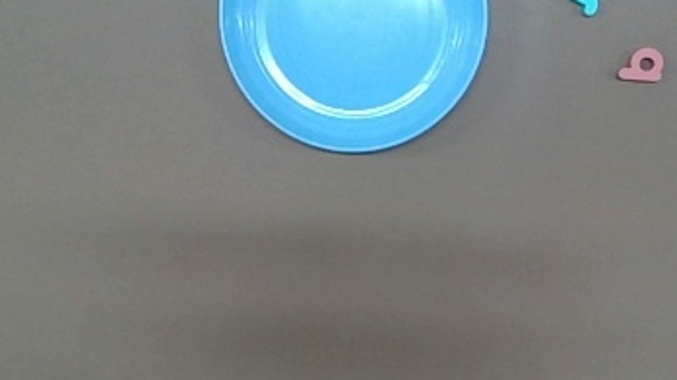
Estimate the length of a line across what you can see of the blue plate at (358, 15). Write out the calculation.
Real size ≈ 19.7 cm
Opposite edges: (220, 15), (485, 15)
Apparent size = 485 − 220 = 265 px
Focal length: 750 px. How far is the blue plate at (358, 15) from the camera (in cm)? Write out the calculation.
Distance from the camera = focal length × real size / apparent size = 750 × 19.7 / 265 = 55.8 cm
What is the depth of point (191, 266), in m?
0.611
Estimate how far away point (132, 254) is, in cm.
61.0
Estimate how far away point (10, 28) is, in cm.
58.0
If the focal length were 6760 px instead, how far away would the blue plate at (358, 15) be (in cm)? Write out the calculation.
Distance from the camera = focal length × real size / apparent size = 6760 × 19.7 / 265 = 502.5 cm
